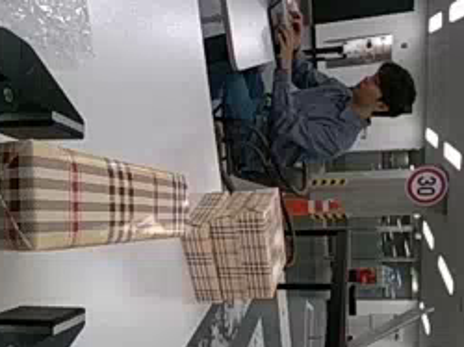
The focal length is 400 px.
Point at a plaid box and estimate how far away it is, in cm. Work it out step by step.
Location: (28, 195)
Edges: (52, 145), (52, 249)
Size in the image = 249 - 145 = 104 px
Real size: about 3.0 cm
Distance from the camera = focal length * real size / size in the image = 400 * 3.0 / 104 = 11.5 cm
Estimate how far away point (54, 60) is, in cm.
25.2
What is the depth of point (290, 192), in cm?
191.5
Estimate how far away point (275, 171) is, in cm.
182.7
